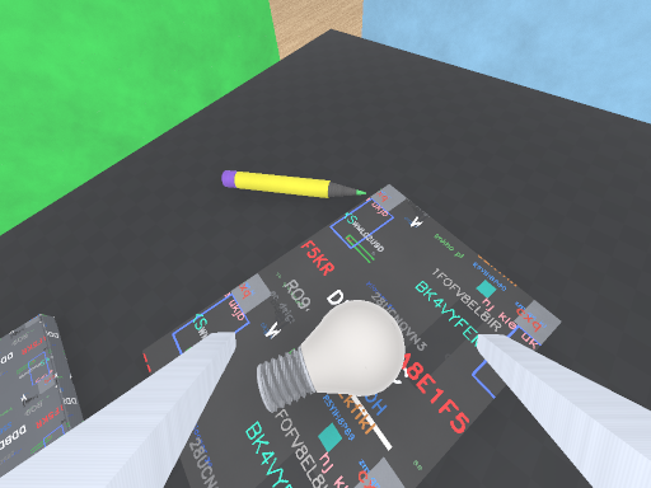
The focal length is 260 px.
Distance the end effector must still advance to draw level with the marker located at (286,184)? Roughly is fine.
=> 18 centimetres
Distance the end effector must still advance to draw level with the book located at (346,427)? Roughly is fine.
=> 5 centimetres
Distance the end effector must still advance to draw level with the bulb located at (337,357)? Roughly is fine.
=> 3 centimetres
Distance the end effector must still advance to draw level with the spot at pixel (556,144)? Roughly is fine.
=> 22 centimetres
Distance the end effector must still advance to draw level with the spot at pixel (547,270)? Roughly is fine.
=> 12 centimetres
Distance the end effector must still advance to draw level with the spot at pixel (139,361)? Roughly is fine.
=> 9 centimetres
